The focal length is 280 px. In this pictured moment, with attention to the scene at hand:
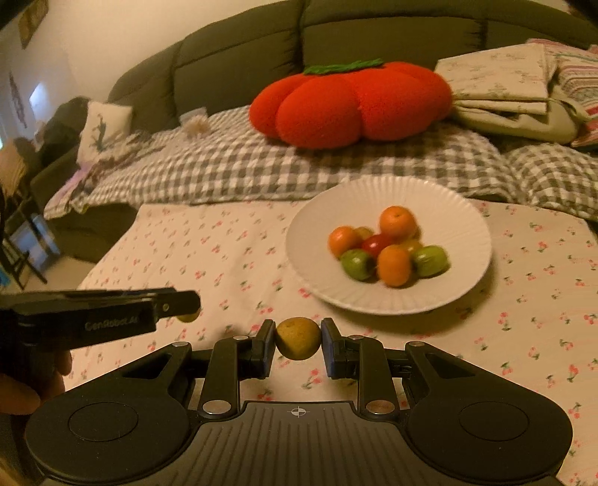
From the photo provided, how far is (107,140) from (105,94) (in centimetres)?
56.6

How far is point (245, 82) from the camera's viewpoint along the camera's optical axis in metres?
0.815

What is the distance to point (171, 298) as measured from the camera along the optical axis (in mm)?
165

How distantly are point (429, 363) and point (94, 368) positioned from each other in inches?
14.21

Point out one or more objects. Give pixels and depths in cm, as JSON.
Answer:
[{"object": "white plate", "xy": [460, 269], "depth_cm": 22.1}, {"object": "darker yellow-brown fruit", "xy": [298, 338], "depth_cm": 12.3}]

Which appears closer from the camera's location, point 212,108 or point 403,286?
point 403,286

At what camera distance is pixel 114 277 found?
1.260 ft

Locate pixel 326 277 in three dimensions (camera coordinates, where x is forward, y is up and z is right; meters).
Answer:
(0.257, -0.017, 0.024)

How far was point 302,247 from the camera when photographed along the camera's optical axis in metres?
0.287

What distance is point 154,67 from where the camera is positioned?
3.046 ft

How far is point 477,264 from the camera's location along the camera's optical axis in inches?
8.31

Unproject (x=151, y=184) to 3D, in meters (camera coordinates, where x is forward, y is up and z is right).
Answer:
(0.522, 0.158, -0.318)

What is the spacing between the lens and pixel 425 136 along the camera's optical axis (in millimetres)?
382

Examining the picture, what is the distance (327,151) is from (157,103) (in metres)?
1.011

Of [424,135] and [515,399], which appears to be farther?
[424,135]

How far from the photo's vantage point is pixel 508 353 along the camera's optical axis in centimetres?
17.6

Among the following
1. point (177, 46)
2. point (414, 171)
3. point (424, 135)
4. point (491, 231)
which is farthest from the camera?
point (177, 46)

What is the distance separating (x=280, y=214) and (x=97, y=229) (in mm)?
739
